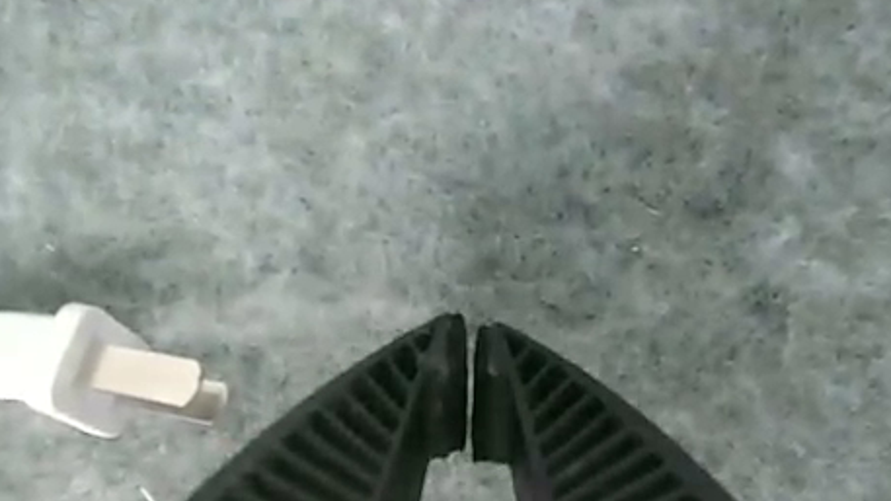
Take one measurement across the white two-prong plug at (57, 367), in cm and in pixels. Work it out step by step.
Actual span ≈ 1.5 cm
Edge pixels: (43, 414), (78, 305)
Span in pixels = √((78 − 43)² + (414 − 305)²) = 114 px
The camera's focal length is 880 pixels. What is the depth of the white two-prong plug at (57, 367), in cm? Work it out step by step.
Distance = focal length × actual span ÷ span in pixels = 880 × 1.5 ÷ 114 = 11.6 cm
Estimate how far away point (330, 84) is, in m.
0.13
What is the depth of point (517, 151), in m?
0.14
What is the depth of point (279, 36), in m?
0.13
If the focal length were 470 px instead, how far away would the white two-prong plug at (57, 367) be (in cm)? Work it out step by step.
Distance = focal length × actual span ÷ span in pixels = 470 × 1.5 ÷ 114 = 6.2 cm
